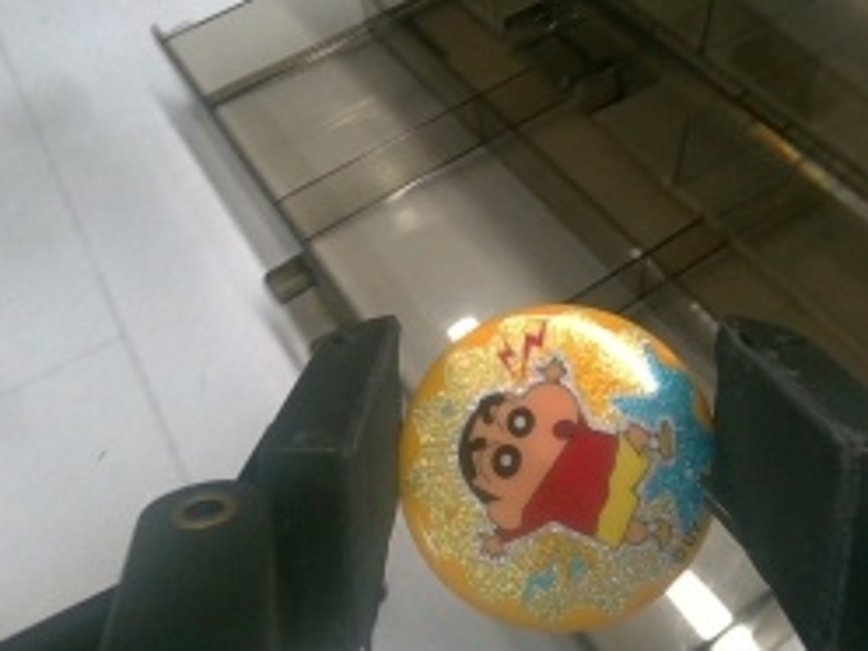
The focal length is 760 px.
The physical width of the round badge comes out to 0.035 m.
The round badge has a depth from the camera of 0.084 m.
